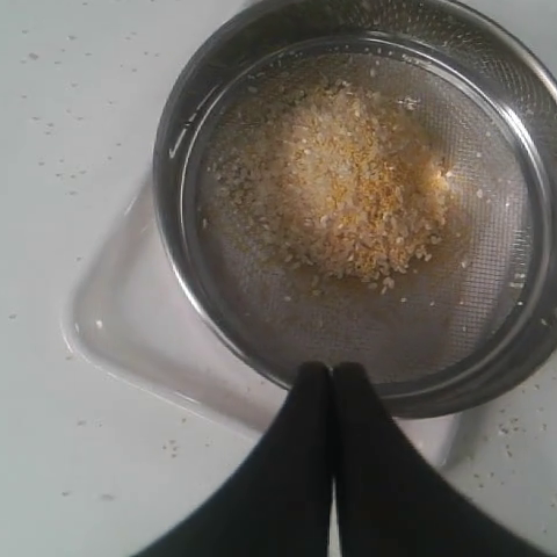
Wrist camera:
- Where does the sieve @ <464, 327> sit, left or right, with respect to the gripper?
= right
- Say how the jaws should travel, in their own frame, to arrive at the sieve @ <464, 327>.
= Right by 2.9 in, down by 2.7 in, forward by 6.5 in.
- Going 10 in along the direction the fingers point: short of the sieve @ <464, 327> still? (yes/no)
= No.
